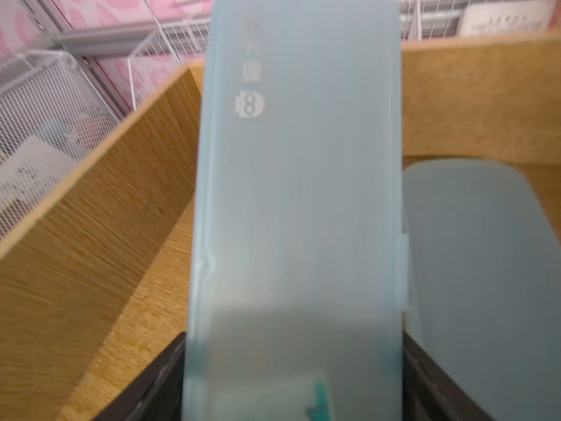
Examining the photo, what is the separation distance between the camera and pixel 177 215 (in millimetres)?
205

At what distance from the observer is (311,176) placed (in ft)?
0.243

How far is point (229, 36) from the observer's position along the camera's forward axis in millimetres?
79

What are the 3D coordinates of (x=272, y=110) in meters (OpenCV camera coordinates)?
(-0.002, -0.030, 0.076)

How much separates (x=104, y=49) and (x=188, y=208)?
400 mm

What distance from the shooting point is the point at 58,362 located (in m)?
0.136

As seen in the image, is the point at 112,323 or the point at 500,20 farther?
the point at 500,20

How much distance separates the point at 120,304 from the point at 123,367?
0.038 meters

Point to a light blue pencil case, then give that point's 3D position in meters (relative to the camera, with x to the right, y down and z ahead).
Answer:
(298, 182), at (0.006, -0.008, 0.074)

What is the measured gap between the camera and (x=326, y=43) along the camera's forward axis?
0.078m

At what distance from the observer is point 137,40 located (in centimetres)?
38.7

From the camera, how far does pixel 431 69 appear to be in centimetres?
14.4

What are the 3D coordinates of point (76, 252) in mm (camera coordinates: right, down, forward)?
(-118, 22, 139)

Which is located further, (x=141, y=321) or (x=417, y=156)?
(x=417, y=156)

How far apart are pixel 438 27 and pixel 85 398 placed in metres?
0.419

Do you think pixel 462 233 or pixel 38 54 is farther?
pixel 38 54

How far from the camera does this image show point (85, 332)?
0.148 meters

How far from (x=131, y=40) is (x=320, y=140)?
47.2 centimetres
